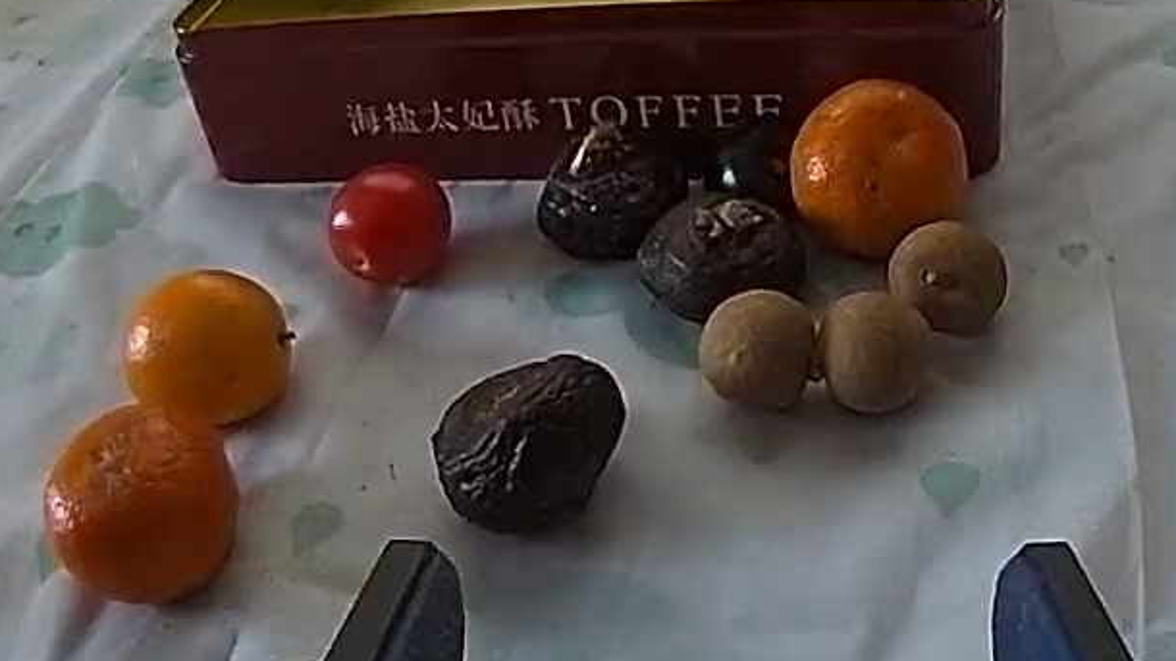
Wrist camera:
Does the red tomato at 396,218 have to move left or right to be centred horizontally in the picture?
Right
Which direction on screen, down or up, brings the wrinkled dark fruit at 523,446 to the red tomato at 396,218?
Up
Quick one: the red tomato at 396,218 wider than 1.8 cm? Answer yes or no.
Yes
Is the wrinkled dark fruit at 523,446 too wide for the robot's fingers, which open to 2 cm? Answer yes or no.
Yes
